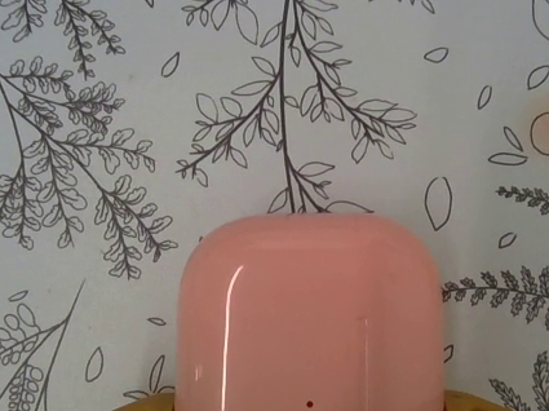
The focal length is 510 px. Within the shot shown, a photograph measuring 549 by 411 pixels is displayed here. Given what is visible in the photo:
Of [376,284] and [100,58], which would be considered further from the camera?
[100,58]

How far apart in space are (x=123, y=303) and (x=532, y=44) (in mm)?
98

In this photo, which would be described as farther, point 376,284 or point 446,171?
point 446,171

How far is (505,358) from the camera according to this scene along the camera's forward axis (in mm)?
94

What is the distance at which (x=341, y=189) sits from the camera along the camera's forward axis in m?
0.10

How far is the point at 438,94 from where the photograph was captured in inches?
4.05

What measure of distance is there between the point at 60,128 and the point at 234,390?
2.55 inches

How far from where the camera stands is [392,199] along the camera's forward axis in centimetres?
10.0

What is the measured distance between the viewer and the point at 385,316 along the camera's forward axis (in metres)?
0.07

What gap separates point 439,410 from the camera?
0.250ft

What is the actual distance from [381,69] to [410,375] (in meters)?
0.06

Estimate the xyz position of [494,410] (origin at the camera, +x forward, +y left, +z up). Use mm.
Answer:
(80, -36, -34)

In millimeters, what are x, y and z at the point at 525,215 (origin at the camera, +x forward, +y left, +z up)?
(98, -50, -2)

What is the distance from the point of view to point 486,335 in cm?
9.5

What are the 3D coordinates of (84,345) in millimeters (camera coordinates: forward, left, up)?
(99, 37, -27)

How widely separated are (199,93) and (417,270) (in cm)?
5.7

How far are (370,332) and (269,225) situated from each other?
24 mm

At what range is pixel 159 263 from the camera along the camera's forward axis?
101mm

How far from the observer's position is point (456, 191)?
10.0 cm

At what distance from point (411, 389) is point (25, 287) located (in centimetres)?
7.5
